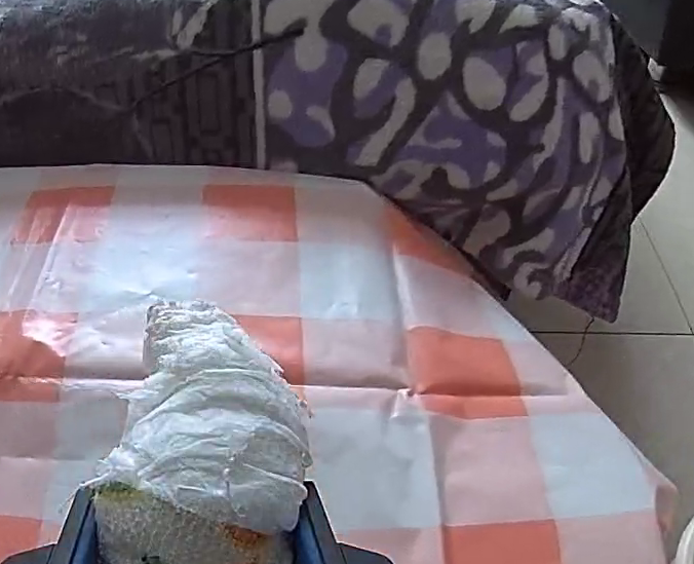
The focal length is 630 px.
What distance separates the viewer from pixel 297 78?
1.340 ft

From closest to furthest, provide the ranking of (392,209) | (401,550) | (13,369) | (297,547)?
1. (297,547)
2. (401,550)
3. (13,369)
4. (392,209)

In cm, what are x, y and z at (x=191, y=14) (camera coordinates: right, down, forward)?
(-9.6, -18.2, 39.2)

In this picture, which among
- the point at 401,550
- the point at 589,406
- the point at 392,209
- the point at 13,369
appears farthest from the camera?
the point at 392,209

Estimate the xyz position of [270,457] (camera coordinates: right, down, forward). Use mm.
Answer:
(-13, 30, 105)

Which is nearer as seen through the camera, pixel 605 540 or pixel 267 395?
pixel 267 395

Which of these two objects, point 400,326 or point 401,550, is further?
point 400,326

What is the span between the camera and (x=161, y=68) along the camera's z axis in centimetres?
39.6

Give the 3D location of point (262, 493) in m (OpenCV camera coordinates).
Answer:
(-0.013, 0.035, 0.100)

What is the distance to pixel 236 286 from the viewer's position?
1.069 feet

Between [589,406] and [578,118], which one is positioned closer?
[589,406]

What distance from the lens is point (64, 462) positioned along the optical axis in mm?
250

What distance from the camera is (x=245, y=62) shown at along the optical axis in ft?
1.32

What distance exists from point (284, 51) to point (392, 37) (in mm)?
73

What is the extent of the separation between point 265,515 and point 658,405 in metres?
0.64

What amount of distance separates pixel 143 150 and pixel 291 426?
35.4 cm

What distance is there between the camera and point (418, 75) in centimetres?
41.2

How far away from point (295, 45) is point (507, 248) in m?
0.20

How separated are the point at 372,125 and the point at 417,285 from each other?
0.419ft

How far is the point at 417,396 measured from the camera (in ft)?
0.97

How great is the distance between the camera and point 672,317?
2.318 ft

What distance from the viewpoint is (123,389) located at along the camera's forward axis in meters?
0.27
